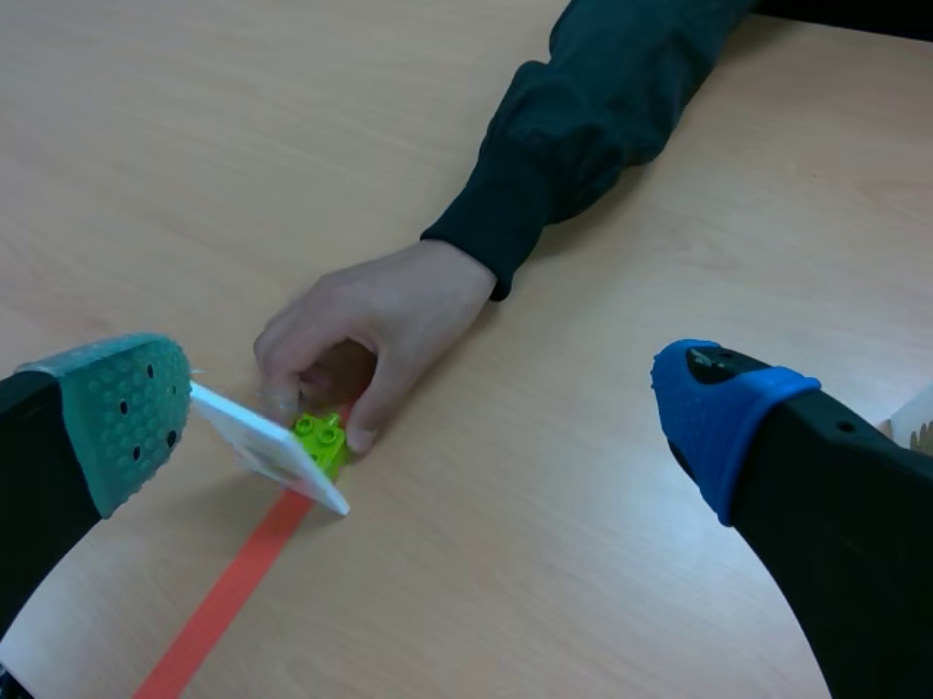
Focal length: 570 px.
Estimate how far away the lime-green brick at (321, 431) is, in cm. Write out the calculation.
Actual size ~ 3.5 cm
Edge pixels: (308, 414), (344, 461)
Size in pixels = sqrt((344 - 308)**2 + (461 - 414)**2) = 59 px
Distance = focal length * actual size / size in pixels = 570 * 3.5 / 59 = 33.8 cm
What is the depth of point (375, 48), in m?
0.553
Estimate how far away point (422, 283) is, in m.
0.320
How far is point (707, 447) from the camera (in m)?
0.095
